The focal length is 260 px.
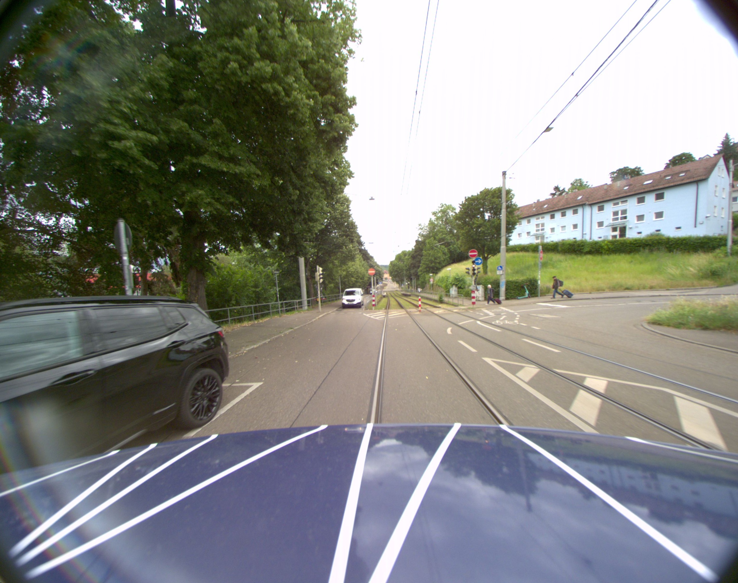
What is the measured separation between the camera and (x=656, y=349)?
642 centimetres

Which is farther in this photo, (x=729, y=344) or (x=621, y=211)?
(x=621, y=211)

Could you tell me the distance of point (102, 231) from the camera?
357 inches

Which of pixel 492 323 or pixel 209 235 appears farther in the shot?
pixel 492 323

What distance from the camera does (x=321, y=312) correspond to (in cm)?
1977

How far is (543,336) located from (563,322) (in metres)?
3.79

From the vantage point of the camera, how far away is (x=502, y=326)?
10986 mm

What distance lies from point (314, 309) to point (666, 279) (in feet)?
92.7

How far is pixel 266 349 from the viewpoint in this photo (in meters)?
8.15

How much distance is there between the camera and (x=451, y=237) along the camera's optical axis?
222 feet

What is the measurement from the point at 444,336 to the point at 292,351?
16.7 ft

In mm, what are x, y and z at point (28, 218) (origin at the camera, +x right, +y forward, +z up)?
(-13892, 10531, 3071)

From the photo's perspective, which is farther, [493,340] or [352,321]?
[352,321]

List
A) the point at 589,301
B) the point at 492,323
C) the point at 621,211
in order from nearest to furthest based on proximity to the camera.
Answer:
the point at 492,323
the point at 589,301
the point at 621,211

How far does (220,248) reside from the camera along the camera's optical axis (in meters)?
12.2

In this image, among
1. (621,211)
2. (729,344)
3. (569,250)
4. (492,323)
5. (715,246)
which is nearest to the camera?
(729,344)

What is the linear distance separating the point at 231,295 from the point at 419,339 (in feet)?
33.2

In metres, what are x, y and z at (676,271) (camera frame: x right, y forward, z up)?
(24.38, 20.66, 1.80)

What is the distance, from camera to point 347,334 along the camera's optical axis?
406 inches

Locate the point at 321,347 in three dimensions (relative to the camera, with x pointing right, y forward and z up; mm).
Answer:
(-1512, 8025, -1640)

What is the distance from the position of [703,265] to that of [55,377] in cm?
3449

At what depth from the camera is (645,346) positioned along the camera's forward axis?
678 centimetres

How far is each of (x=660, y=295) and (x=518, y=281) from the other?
815 cm
